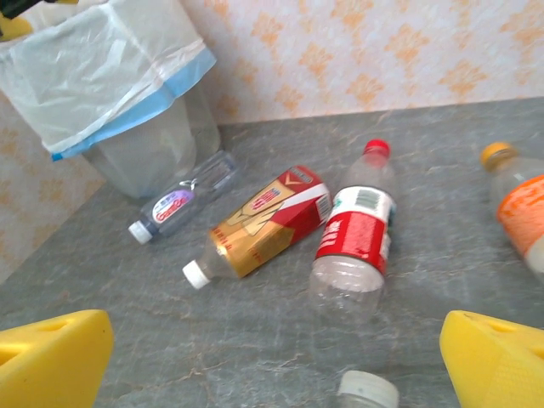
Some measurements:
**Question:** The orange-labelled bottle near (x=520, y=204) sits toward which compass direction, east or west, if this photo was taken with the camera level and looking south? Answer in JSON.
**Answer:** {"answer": "west"}

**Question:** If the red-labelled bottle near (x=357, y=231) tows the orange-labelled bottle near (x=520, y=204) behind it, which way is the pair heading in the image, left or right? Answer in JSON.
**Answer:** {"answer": "left"}

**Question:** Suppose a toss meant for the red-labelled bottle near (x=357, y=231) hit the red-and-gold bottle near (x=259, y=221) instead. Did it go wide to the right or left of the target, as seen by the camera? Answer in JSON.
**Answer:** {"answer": "left"}

